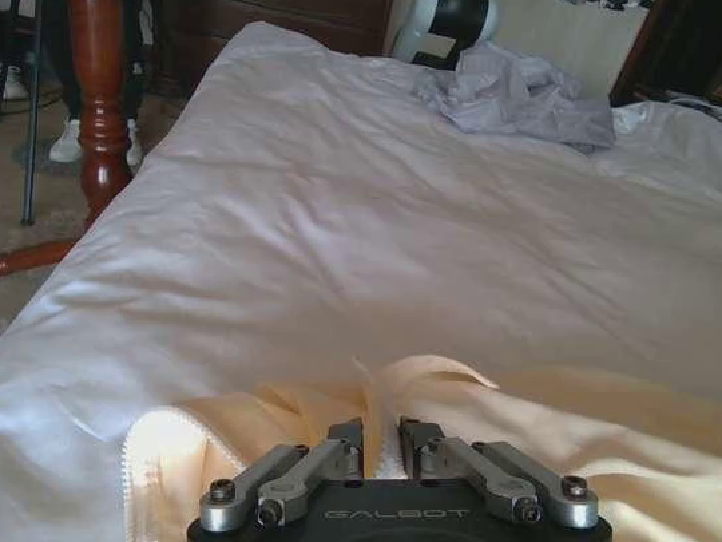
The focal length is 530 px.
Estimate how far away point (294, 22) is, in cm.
264.6
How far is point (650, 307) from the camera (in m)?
0.609
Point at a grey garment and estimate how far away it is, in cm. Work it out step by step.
Location: (518, 98)
Edges: (423, 80), (607, 104)
Size in pixels = √((607 − 423)² + (104 − 80)²) = 186 px
True size ≈ 40.0 cm
Distance = focal length × true size ÷ size in pixels = 530 × 40.0 ÷ 186 = 114.0 cm
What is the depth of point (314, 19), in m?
2.652
